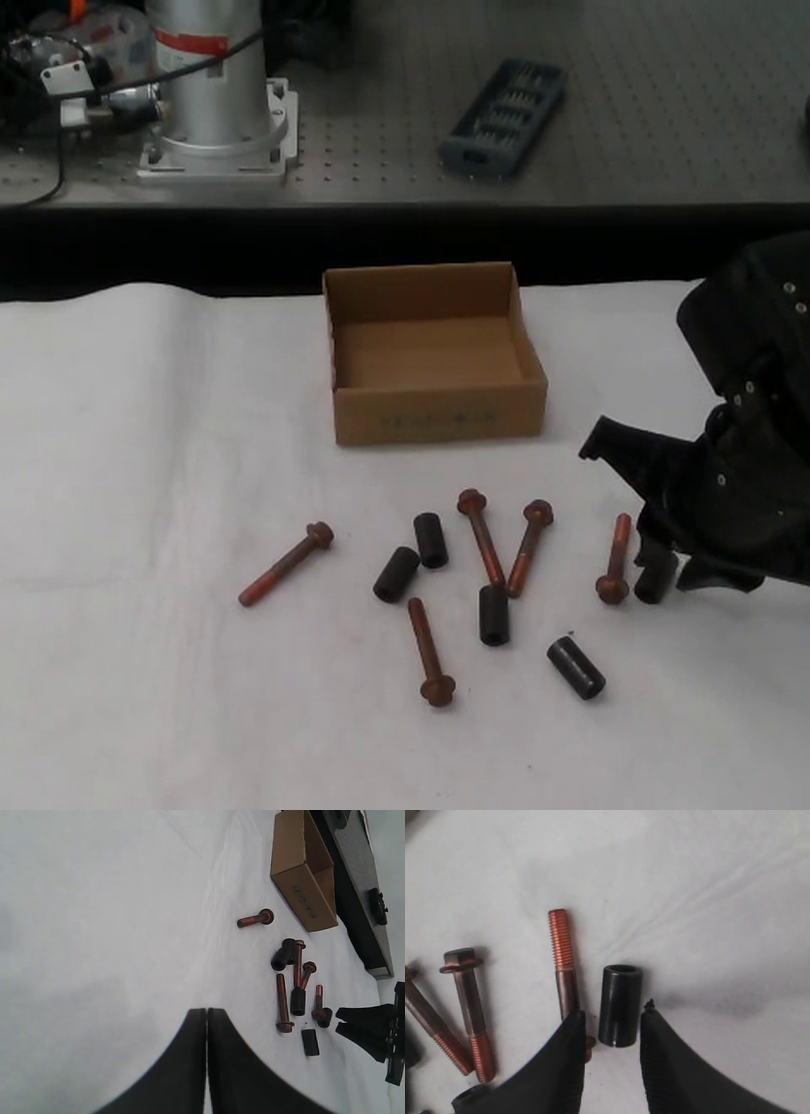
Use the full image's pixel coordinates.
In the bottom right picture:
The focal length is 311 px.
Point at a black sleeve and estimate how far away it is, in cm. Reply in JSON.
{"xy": [620, 999], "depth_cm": 13.7}
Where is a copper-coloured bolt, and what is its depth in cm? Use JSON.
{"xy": [563, 962], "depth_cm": 14.9}
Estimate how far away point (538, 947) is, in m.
0.164
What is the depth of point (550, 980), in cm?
16.4
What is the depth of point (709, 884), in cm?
13.8
